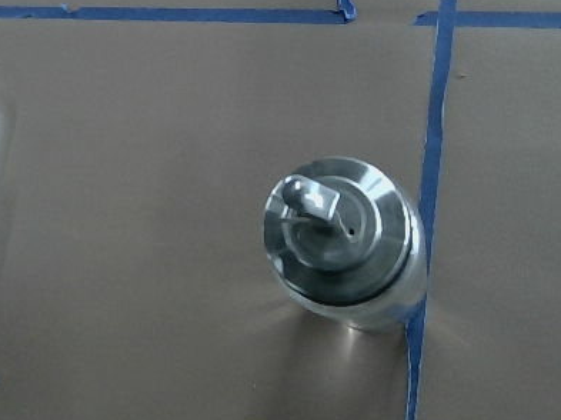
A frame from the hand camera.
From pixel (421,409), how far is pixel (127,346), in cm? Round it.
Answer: around 18 cm
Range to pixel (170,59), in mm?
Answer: around 443 mm
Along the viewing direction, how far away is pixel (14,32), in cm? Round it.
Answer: around 47 cm
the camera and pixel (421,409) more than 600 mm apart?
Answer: nope
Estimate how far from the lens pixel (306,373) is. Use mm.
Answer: around 388 mm
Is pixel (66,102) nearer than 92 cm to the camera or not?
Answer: yep
